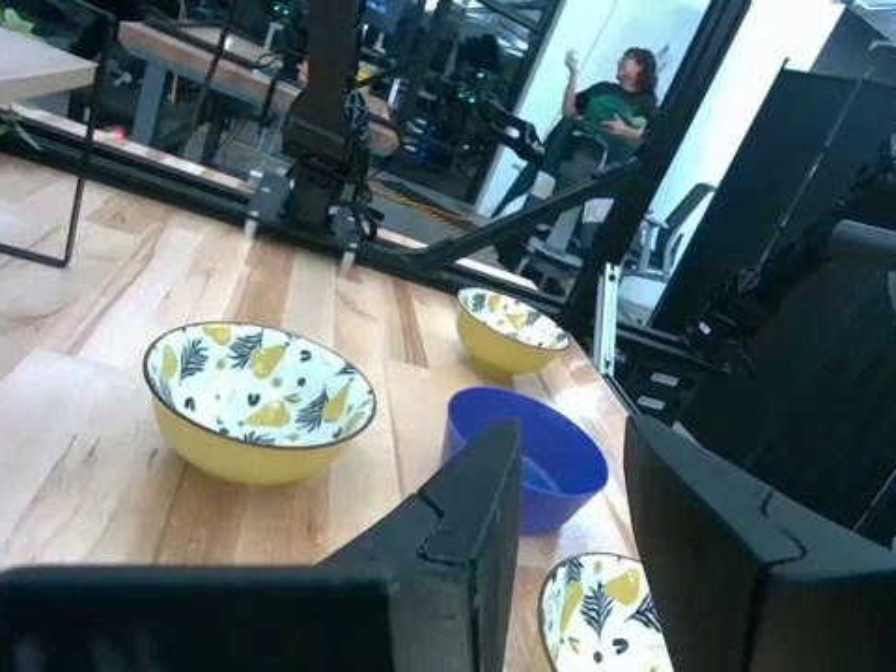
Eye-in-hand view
> As the image shows it, is the patterned bowl near (264, 398) left or right of the blue bowl near (566, 473)?
Left
> Is the patterned bowl near (264, 398) too wide to fit in the gripper, which opens to 0.06 meters?
Yes
